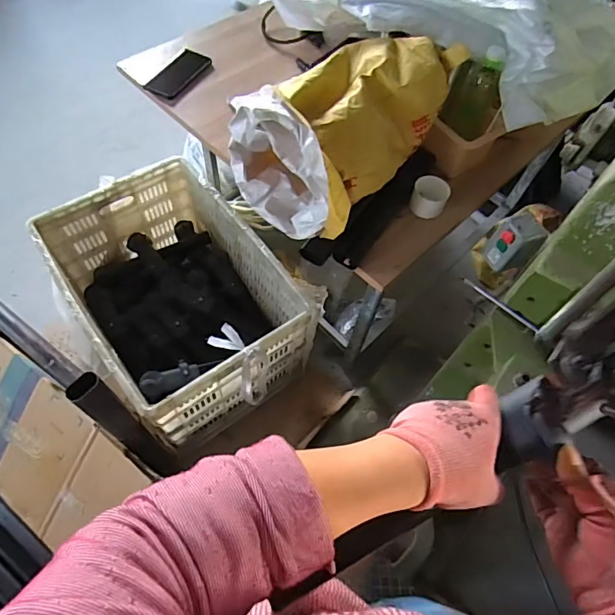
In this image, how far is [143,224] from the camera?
1466 mm

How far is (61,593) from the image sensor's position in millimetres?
212

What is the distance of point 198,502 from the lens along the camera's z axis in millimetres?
267

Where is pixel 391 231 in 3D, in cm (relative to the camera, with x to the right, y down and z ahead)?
(15.6, -14.1, 84.3)

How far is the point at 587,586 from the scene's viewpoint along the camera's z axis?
0.346 m

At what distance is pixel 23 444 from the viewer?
0.898 meters

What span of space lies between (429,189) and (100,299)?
104.3 cm

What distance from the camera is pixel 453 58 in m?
0.742

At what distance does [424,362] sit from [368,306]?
0.453m

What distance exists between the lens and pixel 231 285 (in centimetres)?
149.9

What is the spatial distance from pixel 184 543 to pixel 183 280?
3.907ft

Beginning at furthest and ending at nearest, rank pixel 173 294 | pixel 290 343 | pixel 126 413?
pixel 173 294, pixel 290 343, pixel 126 413

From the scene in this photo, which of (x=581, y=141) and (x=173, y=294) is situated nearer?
(x=581, y=141)

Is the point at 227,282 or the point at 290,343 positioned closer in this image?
the point at 290,343

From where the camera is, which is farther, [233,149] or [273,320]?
[273,320]

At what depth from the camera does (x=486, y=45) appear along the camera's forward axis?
2.534 feet

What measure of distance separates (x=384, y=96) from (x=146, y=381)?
2.989ft

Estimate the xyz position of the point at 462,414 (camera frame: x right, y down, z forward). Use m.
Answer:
(0.125, 0.086, 0.368)

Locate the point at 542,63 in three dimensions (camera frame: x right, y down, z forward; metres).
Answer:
(0.385, -0.399, 0.744)

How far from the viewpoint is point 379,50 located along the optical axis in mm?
762

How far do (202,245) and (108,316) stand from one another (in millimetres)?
389

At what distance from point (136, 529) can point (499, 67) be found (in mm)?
861

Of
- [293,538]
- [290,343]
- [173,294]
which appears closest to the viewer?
[293,538]
